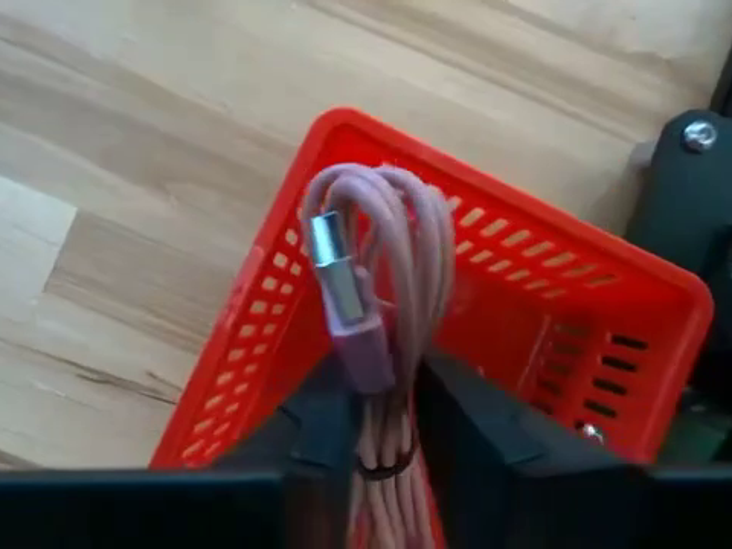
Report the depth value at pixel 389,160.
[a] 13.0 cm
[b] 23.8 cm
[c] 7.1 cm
a

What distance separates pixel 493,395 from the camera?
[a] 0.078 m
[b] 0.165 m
a

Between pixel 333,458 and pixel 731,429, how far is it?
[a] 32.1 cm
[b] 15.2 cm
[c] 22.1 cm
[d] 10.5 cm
b

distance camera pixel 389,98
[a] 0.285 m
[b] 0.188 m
b

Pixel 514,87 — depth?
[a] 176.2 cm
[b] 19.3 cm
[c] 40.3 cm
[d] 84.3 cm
b

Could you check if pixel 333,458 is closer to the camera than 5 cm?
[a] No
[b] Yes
a

